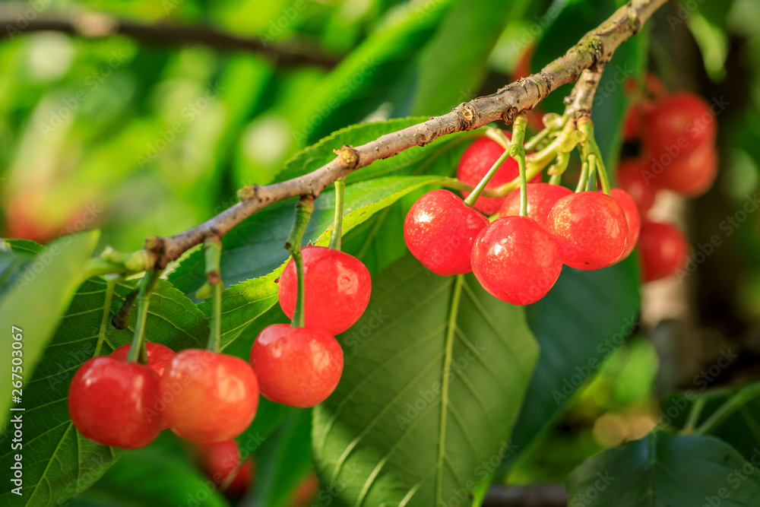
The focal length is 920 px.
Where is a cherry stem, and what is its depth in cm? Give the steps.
Location: (296, 251)
Edge pixels: (296, 326), (302, 195)
Apparent size = sqrt((302 - 296)^2 + (326 - 195)^2) = 131 px
Real size ≈ 2.9 cm
Depth = focal length * real size / apparent size = 920 * 2.9 / 131 = 20.4 cm
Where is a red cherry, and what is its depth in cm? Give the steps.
Location: (208, 395)
Edge pixels: (159, 384), (257, 407)
Apparent size = sqrt((257 - 159)^2 + (407 - 384)^2) = 101 px
Real size ≈ 2.1 cm
Depth = focal length * real size / apparent size = 920 * 2.1 / 101 = 19.1 cm
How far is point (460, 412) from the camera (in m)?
0.304
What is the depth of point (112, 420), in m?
0.192
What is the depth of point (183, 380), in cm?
18.8
